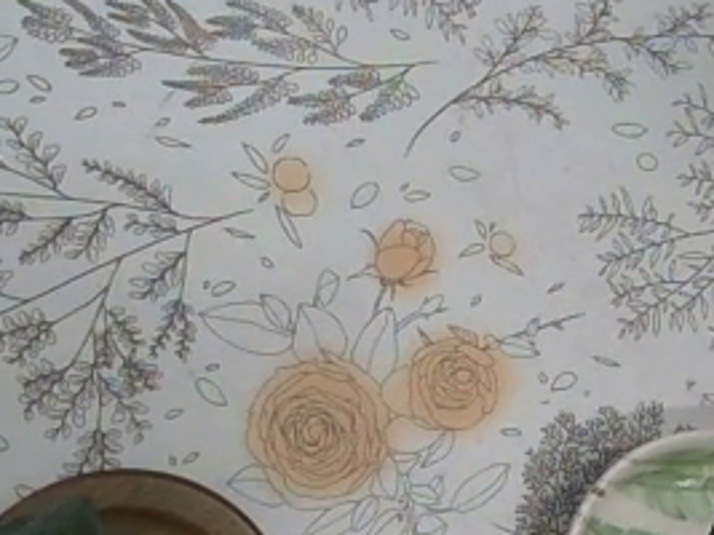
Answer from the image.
[request] What's the range from the camera to the surface at column 405, row 399 in millimetres?
[reply] 293 mm
[request] For this image, is the surface at column 140, row 156 less than 500 mm away from the camera? (Y/N)
[reply] Y
[request] How far from the camera would you say the surface at column 493, row 252 is in millimetres?
[reply] 308 mm
[request] How far is the surface at column 207, row 263 from me, looking through this camera in millimetres?
[reply] 291 mm
[request] What's the camera's distance to the surface at column 576, row 116 in millimetres?
[reply] 322 mm
